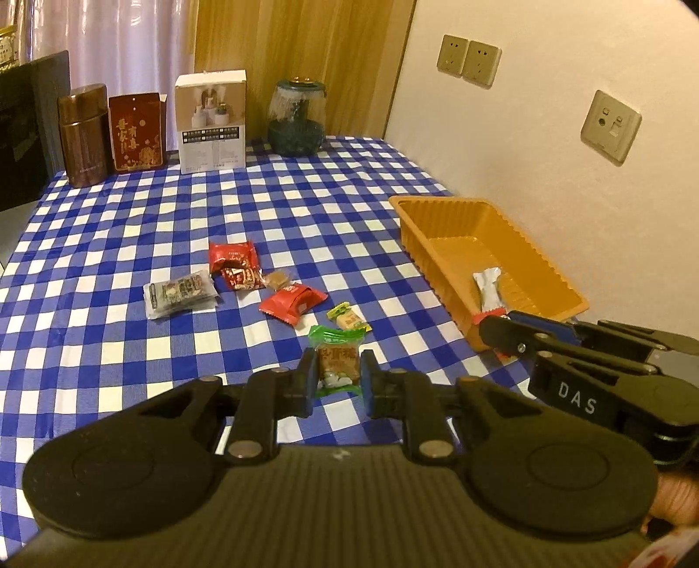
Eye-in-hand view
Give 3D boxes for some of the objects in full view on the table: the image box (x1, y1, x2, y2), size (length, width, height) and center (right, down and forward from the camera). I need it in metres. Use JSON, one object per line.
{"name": "clear plastic snack packet", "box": [143, 270, 218, 319], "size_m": [0.086, 0.041, 0.019], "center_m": [-0.193, 0.016, 0.337]}
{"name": "red candy packet", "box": [259, 283, 328, 326], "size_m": [0.068, 0.043, 0.025], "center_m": [-0.062, 0.019, 0.363]}
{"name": "red candy packet", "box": [209, 241, 260, 274], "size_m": [0.062, 0.040, 0.022], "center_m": [-0.148, -0.033, 0.396]}

